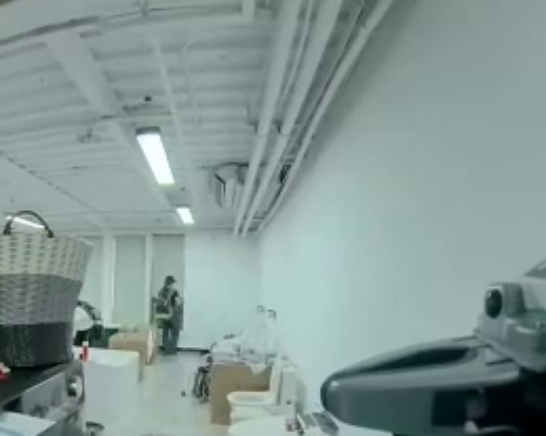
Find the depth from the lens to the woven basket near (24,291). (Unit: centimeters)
67.3 cm

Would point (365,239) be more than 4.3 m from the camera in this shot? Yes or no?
no

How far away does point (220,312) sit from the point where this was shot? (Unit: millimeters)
4783 mm

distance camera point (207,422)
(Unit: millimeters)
2732 mm

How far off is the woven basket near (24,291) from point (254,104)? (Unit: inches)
89.5 in

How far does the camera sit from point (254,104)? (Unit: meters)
2.586 m

